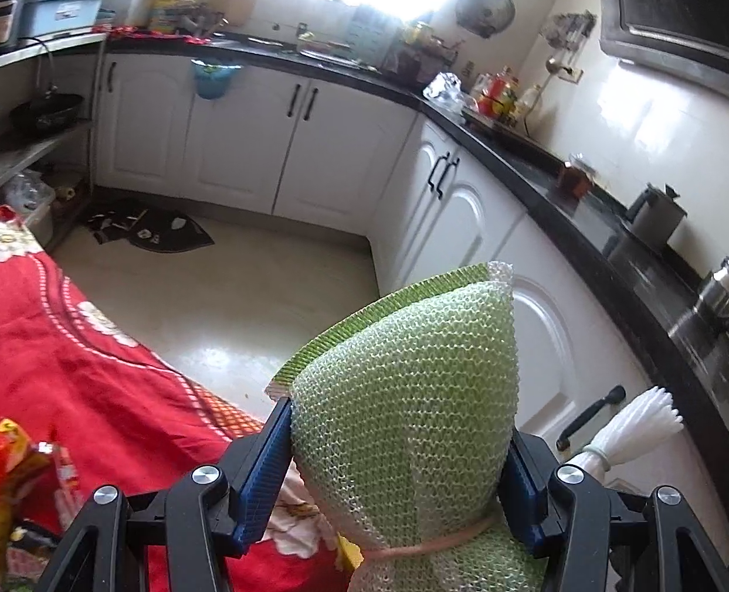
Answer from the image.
Which object has the greater depth, point (121, 211) or point (630, 453)?
Answer:
When point (121, 211) and point (630, 453) are compared by camera distance, the farther is point (121, 211).
Out of point (185, 181) and point (552, 363), which is closer in?
Answer:
Of point (185, 181) and point (552, 363), nearest the camera position is point (552, 363).
How far does the camera sit from point (257, 203)? A rough figure will do.
Answer:
Point (257, 203) sits 141 centimeters from the camera.
how much further back is point (328, 307) compared to point (565, 295)
A rough figure will do.
Answer:
Compared with point (565, 295), point (328, 307) is farther from the lens by 82 centimeters.
